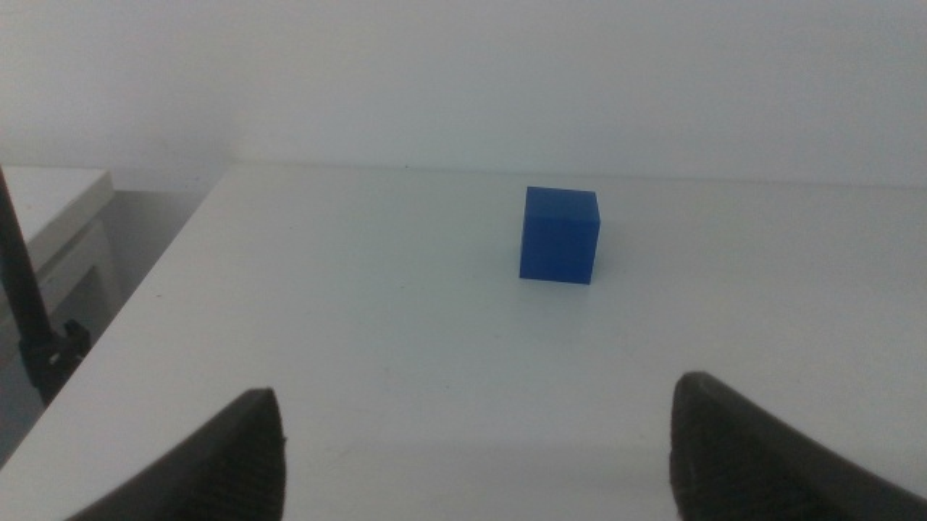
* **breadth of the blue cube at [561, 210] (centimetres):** 5.0
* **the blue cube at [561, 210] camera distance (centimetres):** 44.8
